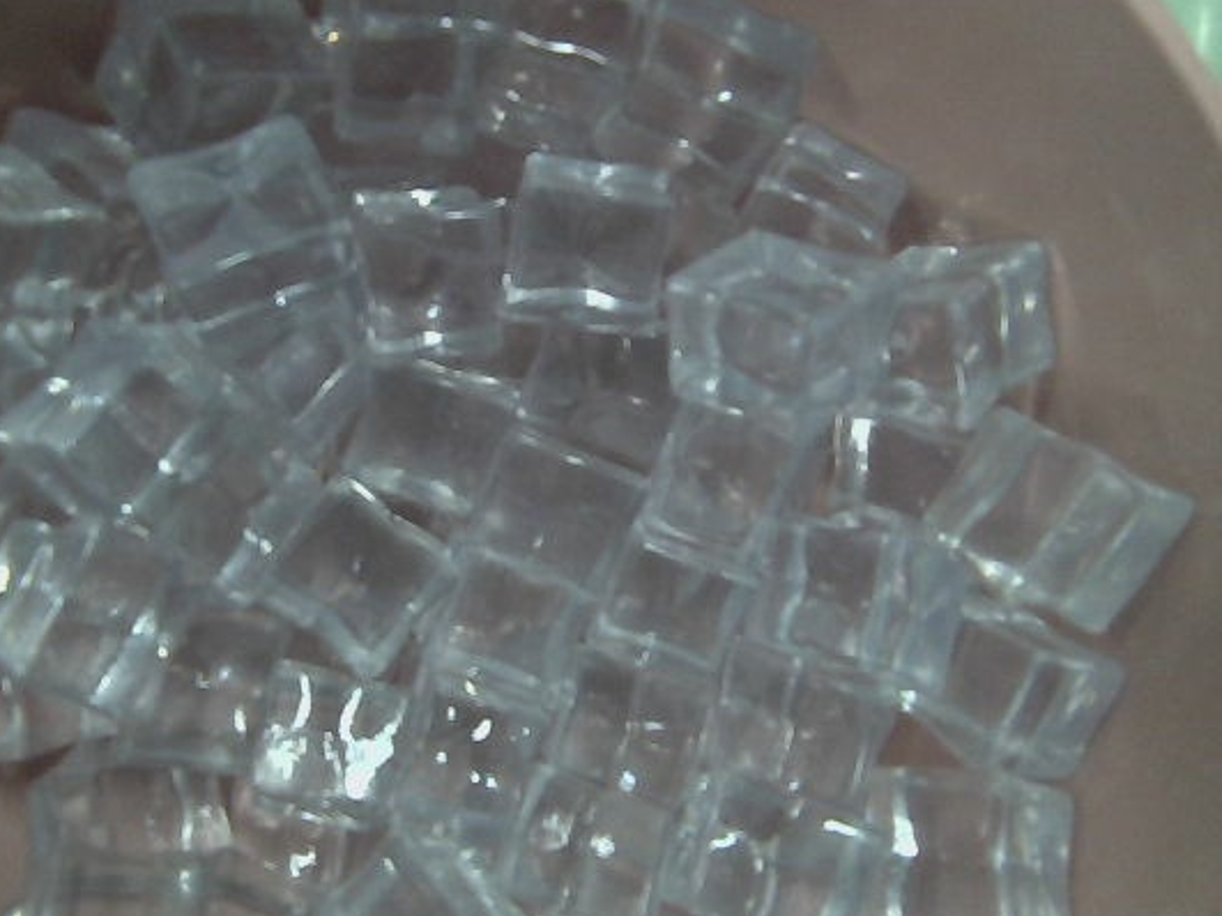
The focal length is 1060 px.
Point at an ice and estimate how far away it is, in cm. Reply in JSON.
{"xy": [590, 222], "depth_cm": 15.4}
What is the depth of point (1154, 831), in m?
0.14
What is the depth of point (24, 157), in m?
0.14
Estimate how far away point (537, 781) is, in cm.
15.9
